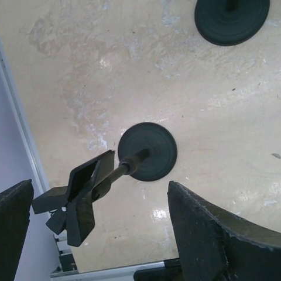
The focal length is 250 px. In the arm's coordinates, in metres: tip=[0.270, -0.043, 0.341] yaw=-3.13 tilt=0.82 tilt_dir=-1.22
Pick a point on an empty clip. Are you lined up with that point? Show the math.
Empty clip: at (81, 193)
Spot straight below the gripper: (168, 143)
Offset right in the image ≈ -0.028 m
Offset up in the image ≈ -0.017 m
Image right, in the arm's axes = (cos(yaw), sin(yaw)) = (cos(-3.13), sin(-3.13)) = (-1.000, -0.012)
Image up, in the arm's axes = (-sin(yaw), cos(yaw)) = (0.012, -1.000)
Move = offset right × image right + offset up × image up = -0.028 × (-1.000, -0.012) + (-0.017) × (0.012, -1.000) = (0.028, 0.017) m
Goal = tip + move = (0.270, -0.043) + (0.028, 0.017) = (0.298, -0.026) m
Distance to move = √(0.028² + 0.017²) = 0.033 m
Lined up (within 0.02 m)? 0.033 ≥ 0.02, so no
